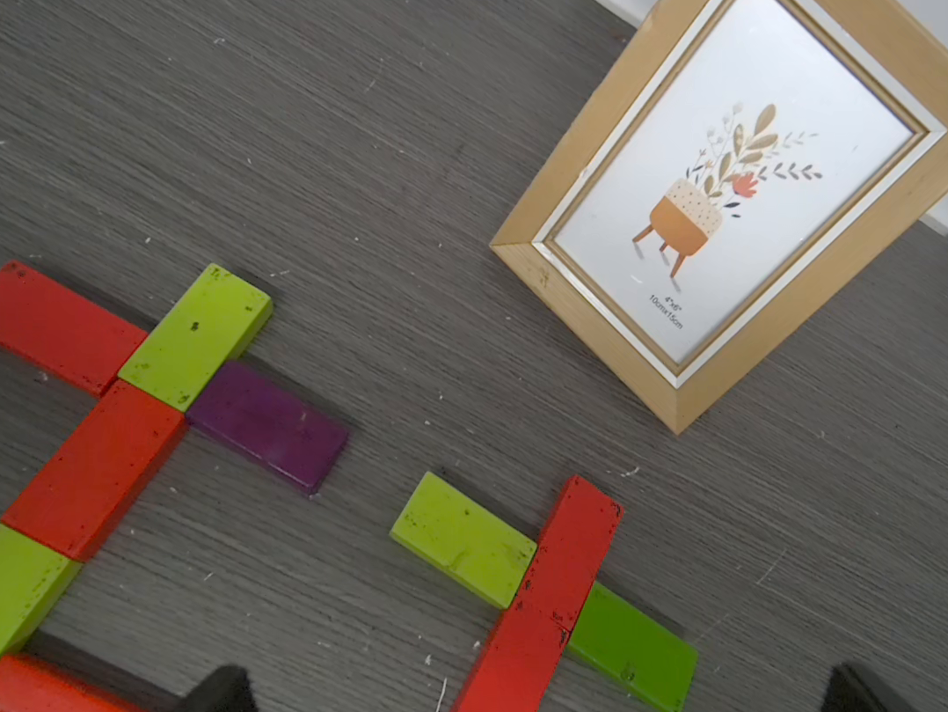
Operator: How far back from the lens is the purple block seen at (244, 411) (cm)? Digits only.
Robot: 24.7
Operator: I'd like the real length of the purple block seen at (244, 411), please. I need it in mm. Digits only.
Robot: 60
